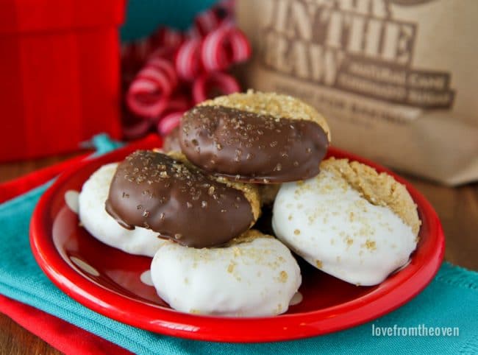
Give an estimate of the overall length of the white chocolate dipped cookie at (227, 277). Use m.

0.059 m.

Depth to the red plate at (148, 311), please. Use m.

0.357 m.

What length does the cookie at (256, 138) have? Use m.

0.063 m.

what is distance of the cookie at (256, 138) to the camera
Use m.

0.394 m.

